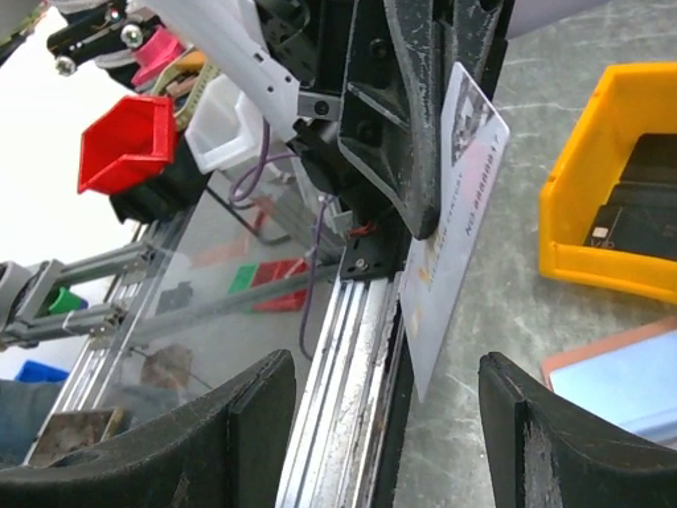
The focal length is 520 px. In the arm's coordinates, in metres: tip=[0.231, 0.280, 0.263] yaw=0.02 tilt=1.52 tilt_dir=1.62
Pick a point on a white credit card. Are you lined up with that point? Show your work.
White credit card: at (474, 130)
Spot straight below the gripper: (414, 370)
Offset right in the picture ≈ 0.043 m
Offset up in the picture ≈ 0.031 m
Picture right, in the arm's axes = (cos(yaw), sin(yaw)) = (cos(0.02), sin(0.02)) = (1.000, 0.020)
Picture up, in the arm's axes = (-sin(yaw), cos(yaw)) = (-0.020, 1.000)
Move = offset right × picture right + offset up × picture up = 0.043 × (1.000, 0.020) + 0.031 × (-0.020, 1.000) = (0.042, 0.032) m
New position = tip + move = (0.231, 0.280) + (0.042, 0.032) = (0.273, 0.312) m
Length of the move = √(0.042² + 0.032²) = 0.053 m
Lined up (within 0.02 m)? 0.053 ≥ 0.02, so no
